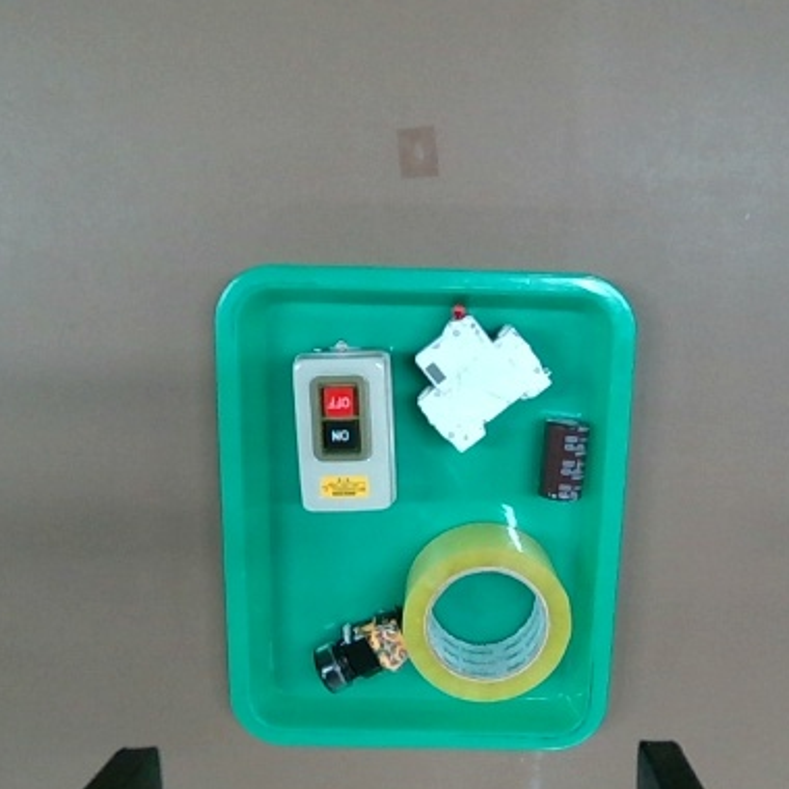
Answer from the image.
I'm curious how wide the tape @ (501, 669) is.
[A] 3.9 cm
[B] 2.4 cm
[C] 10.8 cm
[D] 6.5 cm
[C] 10.8 cm
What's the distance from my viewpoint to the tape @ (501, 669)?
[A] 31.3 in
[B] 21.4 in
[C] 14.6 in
[B] 21.4 in
